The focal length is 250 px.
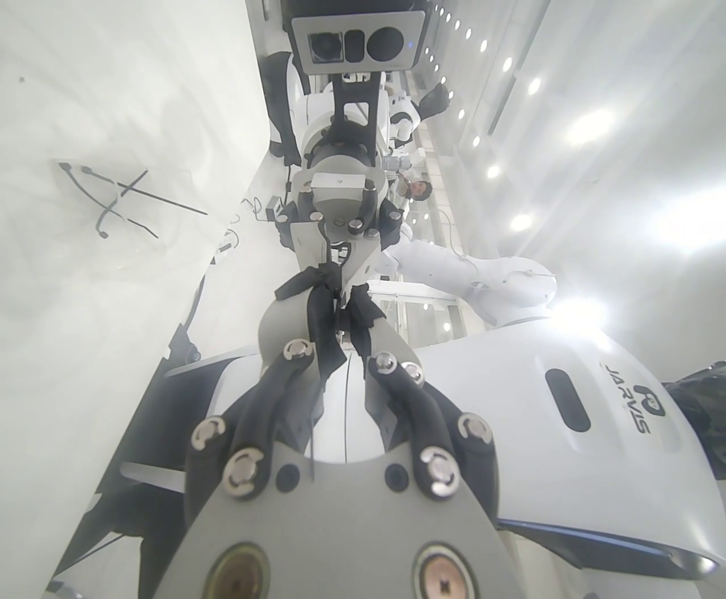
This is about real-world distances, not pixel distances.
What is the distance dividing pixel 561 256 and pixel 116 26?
16.344 feet

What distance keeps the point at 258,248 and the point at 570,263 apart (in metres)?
4.30

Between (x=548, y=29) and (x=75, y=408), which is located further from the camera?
(x=548, y=29)

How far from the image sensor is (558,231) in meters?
3.85

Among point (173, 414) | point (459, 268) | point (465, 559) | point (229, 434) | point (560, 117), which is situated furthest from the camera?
point (560, 117)

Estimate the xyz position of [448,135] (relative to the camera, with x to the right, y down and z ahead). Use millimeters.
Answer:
(2280, -3710, 5790)

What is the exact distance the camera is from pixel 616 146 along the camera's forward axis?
3092mm

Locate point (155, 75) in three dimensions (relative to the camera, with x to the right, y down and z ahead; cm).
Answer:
(-20.1, -23.0, 26.1)

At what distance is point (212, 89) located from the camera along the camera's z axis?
1.171 feet

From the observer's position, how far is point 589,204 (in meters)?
3.43

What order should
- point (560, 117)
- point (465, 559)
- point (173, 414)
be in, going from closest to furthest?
1. point (465, 559)
2. point (173, 414)
3. point (560, 117)

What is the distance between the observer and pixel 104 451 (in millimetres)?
233

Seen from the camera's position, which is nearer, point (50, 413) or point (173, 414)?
point (50, 413)

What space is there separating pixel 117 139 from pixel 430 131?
278.61 inches

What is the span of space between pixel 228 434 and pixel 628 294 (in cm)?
458.0

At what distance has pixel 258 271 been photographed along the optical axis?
7.172ft

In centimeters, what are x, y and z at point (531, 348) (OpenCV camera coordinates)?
(24.7, 6.9, 34.3)

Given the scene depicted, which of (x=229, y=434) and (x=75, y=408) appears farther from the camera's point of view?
(x=75, y=408)

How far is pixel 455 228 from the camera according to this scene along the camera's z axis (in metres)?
5.29

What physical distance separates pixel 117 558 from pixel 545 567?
351.1cm

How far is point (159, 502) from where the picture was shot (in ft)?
2.06

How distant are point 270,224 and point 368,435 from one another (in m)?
2.38

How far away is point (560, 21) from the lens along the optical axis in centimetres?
363.0
